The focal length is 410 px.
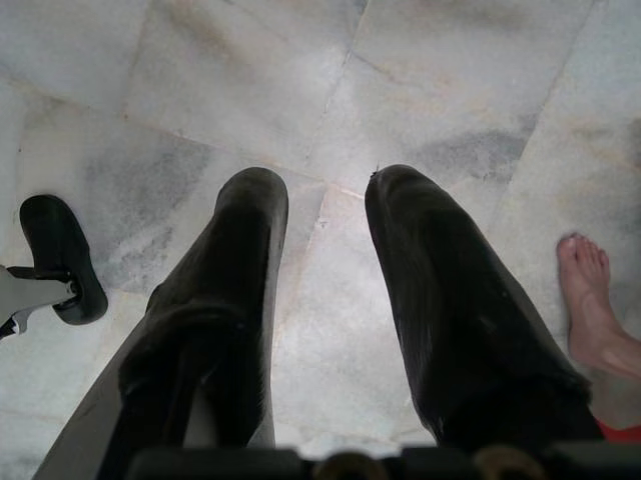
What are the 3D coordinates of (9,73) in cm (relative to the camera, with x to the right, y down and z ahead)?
(-43.5, -22.5, 56.4)

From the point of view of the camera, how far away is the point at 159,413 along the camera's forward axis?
67mm

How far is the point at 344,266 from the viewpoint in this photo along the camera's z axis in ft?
2.147

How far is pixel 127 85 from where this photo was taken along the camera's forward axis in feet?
1.919

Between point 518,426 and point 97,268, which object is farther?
point 97,268

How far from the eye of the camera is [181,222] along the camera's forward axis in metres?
0.621

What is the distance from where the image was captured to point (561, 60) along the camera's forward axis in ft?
2.122

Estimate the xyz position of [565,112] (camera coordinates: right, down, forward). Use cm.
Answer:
(40.6, -19.9, 65.7)

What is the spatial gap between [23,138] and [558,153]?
83.1cm

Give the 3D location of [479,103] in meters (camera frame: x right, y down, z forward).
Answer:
(0.256, -0.208, 0.641)

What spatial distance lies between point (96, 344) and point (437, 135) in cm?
63.5

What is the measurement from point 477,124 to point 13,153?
702 millimetres

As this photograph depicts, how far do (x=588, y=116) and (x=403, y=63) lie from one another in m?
0.327

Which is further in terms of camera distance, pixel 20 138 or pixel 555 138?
pixel 555 138

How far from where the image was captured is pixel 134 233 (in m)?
0.617

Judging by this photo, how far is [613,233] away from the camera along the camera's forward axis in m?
0.696

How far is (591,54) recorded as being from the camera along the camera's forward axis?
2.137ft

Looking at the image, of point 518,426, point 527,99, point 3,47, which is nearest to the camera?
point 518,426

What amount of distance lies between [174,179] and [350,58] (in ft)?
1.065

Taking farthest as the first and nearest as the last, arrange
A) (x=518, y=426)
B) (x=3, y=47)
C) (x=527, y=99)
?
(x=527, y=99), (x=3, y=47), (x=518, y=426)

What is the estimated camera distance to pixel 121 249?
618mm

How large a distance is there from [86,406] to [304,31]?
0.615 meters

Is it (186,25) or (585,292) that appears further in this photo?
(585,292)
